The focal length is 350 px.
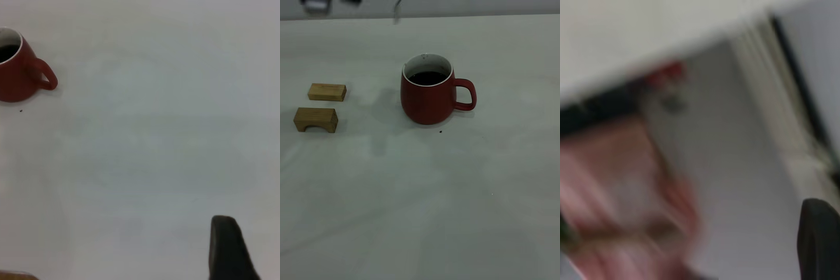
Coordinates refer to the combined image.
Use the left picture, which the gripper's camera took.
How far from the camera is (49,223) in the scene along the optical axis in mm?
482

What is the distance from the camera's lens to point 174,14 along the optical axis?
2.226 ft

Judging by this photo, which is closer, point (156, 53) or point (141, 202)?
point (141, 202)

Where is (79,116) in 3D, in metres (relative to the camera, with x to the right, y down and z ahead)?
(-0.096, -0.038, 0.568)

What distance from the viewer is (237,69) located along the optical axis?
1.991 feet

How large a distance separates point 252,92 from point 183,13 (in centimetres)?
21.5

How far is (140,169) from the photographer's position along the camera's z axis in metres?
0.52

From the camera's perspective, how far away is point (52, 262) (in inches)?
17.96

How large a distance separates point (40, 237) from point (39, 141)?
14.8 centimetres

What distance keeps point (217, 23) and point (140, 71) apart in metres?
0.18

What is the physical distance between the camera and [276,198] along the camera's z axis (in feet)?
1.61

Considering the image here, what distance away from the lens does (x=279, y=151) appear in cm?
52.6

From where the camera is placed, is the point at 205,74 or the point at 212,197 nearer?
the point at 212,197

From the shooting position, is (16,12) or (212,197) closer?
(212,197)

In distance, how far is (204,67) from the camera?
611 millimetres

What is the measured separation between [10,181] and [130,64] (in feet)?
0.90

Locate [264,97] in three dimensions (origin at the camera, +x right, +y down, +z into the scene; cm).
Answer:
(20.3, -6.9, 57.6)
